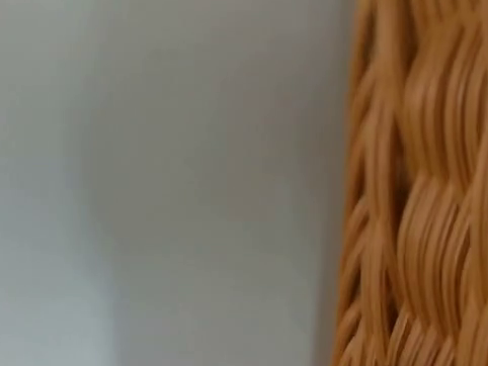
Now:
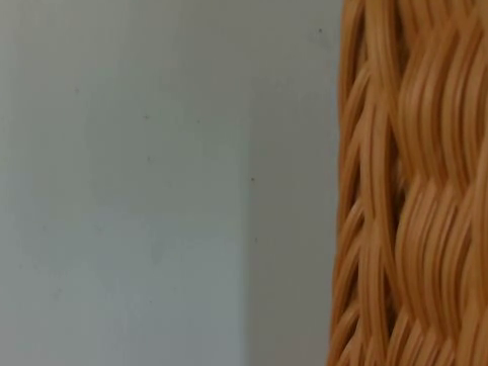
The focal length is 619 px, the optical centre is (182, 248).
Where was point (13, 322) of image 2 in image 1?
out of view
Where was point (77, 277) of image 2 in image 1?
out of view
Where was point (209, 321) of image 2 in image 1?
out of view
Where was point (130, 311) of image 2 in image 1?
out of view
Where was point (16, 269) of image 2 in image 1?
out of view
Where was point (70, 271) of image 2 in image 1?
out of view
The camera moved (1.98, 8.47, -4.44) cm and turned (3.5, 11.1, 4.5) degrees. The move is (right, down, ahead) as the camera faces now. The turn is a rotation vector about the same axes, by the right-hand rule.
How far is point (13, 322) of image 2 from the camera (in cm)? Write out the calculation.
Same point in image 1: out of view, so can't triangulate
Depth by eye ≈ 21.6 cm
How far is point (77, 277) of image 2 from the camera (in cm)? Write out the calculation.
Same point in image 1: out of view, so can't triangulate
Depth by eye ≈ 22.4 cm
